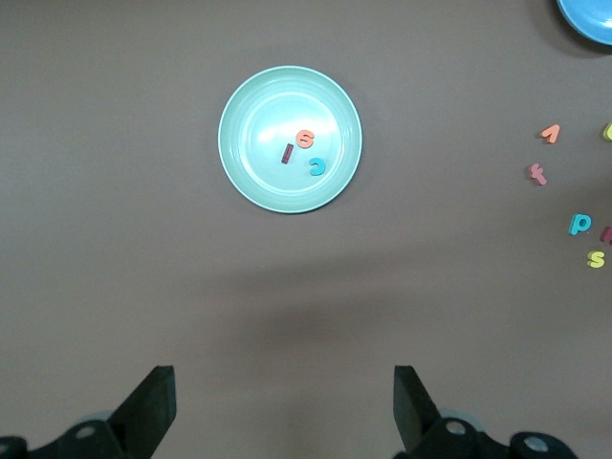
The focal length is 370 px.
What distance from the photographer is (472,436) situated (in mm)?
100

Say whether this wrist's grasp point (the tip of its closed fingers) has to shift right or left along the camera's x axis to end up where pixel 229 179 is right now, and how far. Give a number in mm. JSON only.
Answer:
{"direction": "left", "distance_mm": 106}

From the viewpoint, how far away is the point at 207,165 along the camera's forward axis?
1.766ft

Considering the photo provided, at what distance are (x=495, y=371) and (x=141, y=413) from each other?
599 millimetres

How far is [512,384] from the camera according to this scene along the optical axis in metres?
0.583

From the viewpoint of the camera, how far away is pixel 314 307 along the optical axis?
567 millimetres

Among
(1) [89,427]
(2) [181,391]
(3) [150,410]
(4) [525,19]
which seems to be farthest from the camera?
(2) [181,391]

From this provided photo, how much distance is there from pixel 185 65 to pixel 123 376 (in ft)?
1.589

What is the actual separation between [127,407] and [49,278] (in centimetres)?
56.2

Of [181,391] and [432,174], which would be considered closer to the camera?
[432,174]

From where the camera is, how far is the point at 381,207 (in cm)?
54.5

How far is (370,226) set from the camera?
1.802ft

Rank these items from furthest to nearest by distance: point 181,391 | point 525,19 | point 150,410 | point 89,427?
point 181,391 → point 525,19 → point 150,410 → point 89,427

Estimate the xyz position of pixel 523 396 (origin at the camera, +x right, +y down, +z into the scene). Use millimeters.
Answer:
(342, 259, 585)

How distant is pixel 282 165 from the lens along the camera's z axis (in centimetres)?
52.9

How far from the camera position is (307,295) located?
1.851 feet

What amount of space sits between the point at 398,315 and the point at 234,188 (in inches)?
12.27

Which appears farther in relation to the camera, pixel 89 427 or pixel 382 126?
pixel 382 126

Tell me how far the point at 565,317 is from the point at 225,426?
0.563 meters

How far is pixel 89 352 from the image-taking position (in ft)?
1.902

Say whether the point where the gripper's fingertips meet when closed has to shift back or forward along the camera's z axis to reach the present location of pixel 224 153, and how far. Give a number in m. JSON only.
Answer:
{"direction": "forward", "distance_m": 0.348}

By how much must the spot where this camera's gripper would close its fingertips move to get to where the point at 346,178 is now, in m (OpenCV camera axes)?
(0.063, -0.140, 0.356)

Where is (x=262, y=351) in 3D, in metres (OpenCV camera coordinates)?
(-0.073, 0.184, 0.577)

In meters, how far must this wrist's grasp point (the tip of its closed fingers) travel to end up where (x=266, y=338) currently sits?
0.425

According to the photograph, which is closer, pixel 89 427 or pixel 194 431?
pixel 89 427

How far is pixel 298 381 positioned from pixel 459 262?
30.9 cm

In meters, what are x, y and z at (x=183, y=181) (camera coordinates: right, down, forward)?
(-0.184, -0.077, 0.541)
